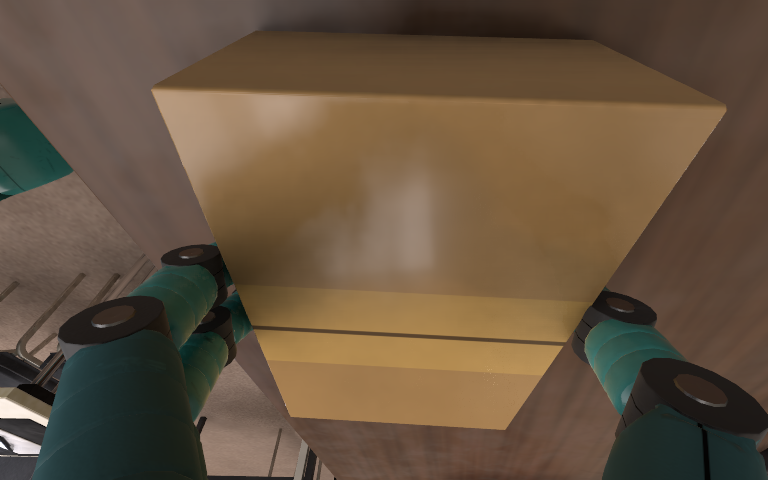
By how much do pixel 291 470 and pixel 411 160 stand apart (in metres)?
4.570

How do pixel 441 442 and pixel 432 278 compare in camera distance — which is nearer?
pixel 432 278

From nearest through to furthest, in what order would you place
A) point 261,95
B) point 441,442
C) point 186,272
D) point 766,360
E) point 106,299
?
1. point 261,95
2. point 186,272
3. point 766,360
4. point 441,442
5. point 106,299

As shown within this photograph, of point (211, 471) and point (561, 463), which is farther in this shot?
point (211, 471)

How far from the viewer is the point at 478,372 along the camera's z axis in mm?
129

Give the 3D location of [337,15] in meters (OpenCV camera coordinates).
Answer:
(-0.015, -0.071, 0.105)

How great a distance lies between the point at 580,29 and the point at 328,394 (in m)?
0.167

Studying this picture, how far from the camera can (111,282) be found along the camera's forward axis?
1.554 m

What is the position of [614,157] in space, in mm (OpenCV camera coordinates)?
(47, -17, 68)

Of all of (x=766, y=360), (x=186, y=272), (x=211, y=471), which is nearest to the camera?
(x=186, y=272)

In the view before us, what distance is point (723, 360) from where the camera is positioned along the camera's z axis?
0.727 ft

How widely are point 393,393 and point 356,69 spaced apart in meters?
0.127

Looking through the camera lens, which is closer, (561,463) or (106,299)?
(561,463)

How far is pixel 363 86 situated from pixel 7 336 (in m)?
3.117

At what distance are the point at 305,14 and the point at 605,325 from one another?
0.130 m

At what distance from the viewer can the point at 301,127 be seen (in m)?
0.067

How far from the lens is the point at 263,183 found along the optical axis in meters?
0.077

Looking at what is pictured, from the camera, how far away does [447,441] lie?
1.138 ft

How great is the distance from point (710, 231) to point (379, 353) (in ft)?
0.531

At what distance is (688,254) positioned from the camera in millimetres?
162

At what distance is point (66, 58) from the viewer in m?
0.117

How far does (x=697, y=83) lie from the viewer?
0.112 metres

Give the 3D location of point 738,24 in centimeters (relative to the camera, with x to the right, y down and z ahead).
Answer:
(10.8, -6.6, 10.1)
